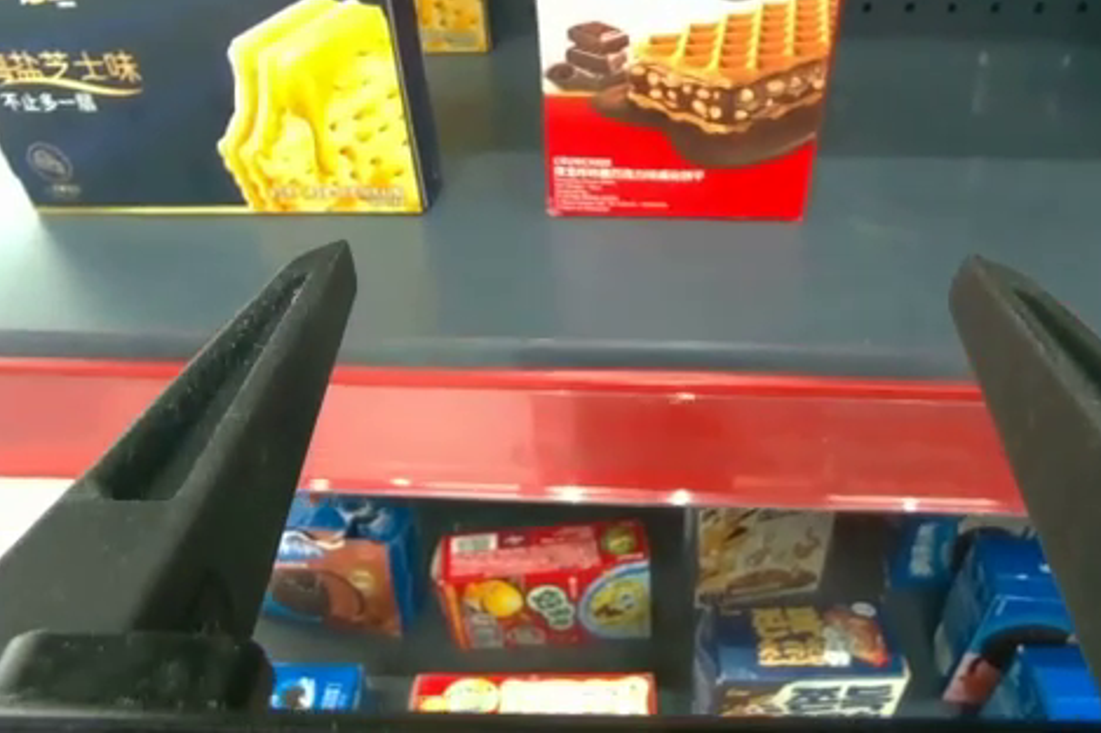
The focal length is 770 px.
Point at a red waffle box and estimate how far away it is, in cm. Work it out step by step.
Location: (691, 48)
Edge pixels: (541, 54), (834, 54)
Apparent size = 834 - 541 = 293 px
Actual size ≈ 9.6 cm
Depth = focal length * actual size / apparent size = 770 * 9.6 / 293 = 25.2 cm
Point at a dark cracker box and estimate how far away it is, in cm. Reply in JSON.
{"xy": [193, 62], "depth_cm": 26.6}
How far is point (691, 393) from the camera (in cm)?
22.9
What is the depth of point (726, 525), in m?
0.57
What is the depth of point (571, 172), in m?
0.28
